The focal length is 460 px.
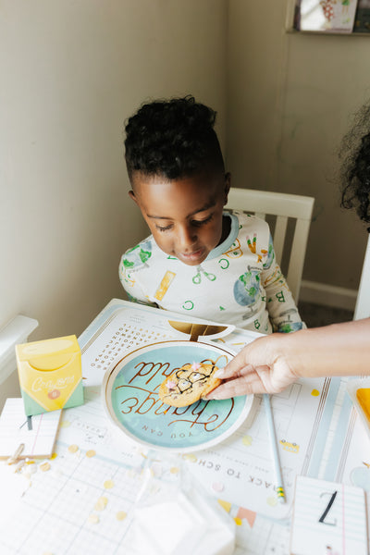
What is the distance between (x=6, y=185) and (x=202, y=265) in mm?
434

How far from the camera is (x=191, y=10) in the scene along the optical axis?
137 cm

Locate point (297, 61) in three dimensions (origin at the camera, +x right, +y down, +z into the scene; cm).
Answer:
(41, -79, 167)

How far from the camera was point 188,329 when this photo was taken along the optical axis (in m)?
0.93

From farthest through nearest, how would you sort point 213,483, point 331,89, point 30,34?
point 331,89
point 30,34
point 213,483

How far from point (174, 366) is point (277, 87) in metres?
1.31

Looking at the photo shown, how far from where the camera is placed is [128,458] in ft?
2.26

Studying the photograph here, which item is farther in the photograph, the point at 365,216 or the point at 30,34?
the point at 365,216

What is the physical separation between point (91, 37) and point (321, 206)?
1.23m

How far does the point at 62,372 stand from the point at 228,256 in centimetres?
46

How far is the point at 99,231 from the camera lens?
45.2 inches

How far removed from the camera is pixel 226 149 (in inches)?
76.4

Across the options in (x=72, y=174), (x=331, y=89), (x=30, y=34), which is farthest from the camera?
(x=331, y=89)

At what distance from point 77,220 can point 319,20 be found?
114 cm

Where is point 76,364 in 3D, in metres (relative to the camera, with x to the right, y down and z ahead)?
(-0.18, 0.14, 0.74)

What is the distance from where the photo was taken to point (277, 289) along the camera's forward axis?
113 centimetres

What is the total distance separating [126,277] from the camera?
3.55ft

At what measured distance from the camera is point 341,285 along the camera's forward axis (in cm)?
208

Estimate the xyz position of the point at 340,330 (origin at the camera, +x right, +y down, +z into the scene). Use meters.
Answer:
(0.25, 0.09, 0.74)

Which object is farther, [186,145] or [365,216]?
[365,216]

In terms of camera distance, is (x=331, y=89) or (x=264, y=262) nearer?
(x=264, y=262)

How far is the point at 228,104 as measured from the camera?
1848mm

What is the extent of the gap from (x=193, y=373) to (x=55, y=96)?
60cm
